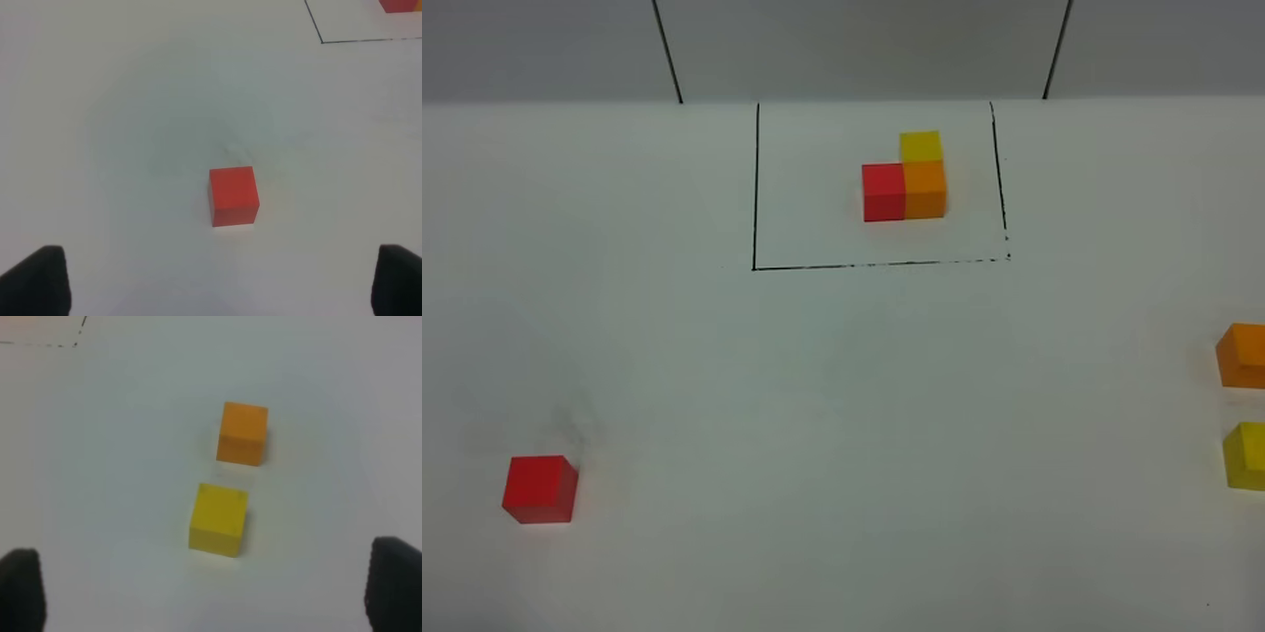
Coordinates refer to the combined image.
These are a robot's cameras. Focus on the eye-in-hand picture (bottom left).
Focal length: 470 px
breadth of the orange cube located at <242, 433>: 4.0 cm
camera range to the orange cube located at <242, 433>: 41.5 cm
